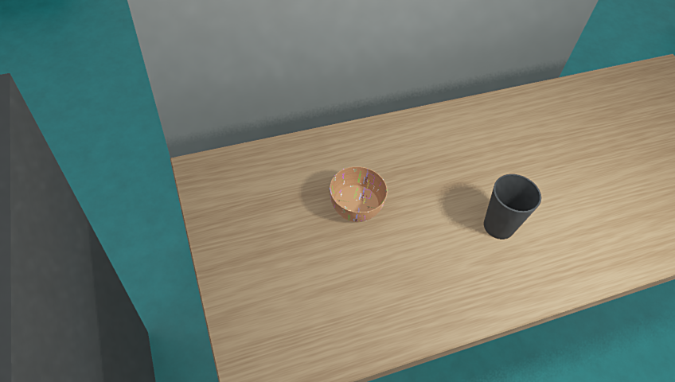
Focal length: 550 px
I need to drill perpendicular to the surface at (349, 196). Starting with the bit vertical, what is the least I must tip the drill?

0°

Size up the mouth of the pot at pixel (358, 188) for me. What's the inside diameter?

103 millimeters

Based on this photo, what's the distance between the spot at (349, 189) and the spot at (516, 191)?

309 millimeters

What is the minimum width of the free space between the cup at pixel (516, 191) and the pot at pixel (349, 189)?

184 millimeters

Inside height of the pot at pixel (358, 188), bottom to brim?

45 millimeters

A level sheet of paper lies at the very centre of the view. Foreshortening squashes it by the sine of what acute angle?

53°

